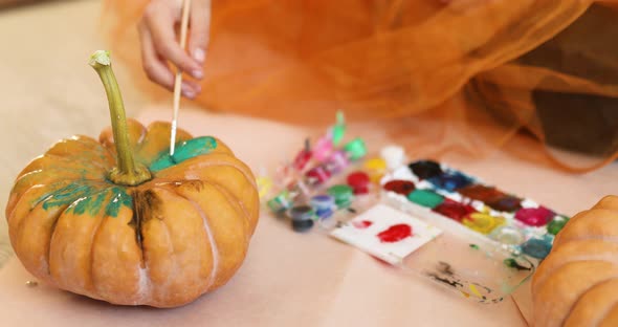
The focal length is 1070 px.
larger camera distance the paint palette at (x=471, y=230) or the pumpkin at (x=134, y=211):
The paint palette
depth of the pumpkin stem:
83.6 cm
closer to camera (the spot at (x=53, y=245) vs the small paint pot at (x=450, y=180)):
The spot at (x=53, y=245)
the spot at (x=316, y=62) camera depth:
119.7 cm
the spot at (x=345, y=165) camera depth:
107.9 cm
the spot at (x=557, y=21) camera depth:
99.0 cm
